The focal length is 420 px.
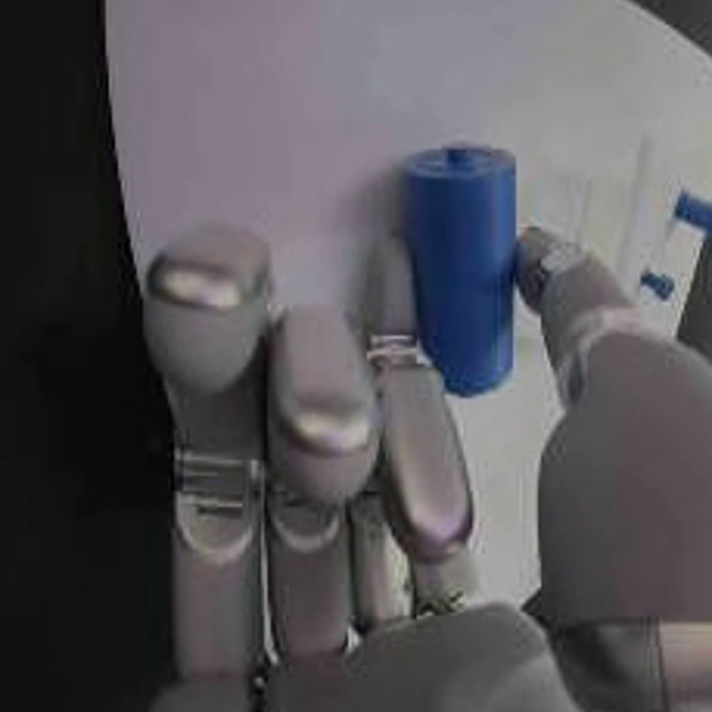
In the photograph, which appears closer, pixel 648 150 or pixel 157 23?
pixel 157 23

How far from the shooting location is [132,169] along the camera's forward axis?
3.50 inches

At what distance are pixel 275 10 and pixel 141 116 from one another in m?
0.04

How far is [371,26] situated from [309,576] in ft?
0.36

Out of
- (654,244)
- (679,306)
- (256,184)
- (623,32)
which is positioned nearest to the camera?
(256,184)

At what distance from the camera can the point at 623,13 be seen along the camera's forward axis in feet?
0.42

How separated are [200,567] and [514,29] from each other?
14.8 cm

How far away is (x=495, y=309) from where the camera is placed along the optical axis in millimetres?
121

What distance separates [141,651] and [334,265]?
143 mm

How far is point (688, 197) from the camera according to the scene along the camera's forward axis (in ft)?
0.62

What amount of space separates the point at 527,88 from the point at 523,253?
53mm

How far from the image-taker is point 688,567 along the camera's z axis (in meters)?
0.04

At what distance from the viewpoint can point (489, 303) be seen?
11.9cm

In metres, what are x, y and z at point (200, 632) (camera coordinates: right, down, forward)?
(-0.035, 0.045, 0.080)

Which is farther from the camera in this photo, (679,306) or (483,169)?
(679,306)

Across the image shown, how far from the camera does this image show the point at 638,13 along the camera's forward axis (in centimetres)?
13.2

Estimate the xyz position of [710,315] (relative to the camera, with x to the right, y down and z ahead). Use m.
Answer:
(0.405, -0.041, 0.364)

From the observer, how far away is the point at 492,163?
0.11 metres

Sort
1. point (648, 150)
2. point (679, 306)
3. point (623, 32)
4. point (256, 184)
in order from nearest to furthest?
1. point (256, 184)
2. point (623, 32)
3. point (648, 150)
4. point (679, 306)

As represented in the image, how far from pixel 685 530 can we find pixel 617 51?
0.17m

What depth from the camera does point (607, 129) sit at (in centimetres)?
15.1

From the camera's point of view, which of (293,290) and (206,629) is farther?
(293,290)

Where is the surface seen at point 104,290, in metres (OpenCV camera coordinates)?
(-0.065, -0.013, 0.099)
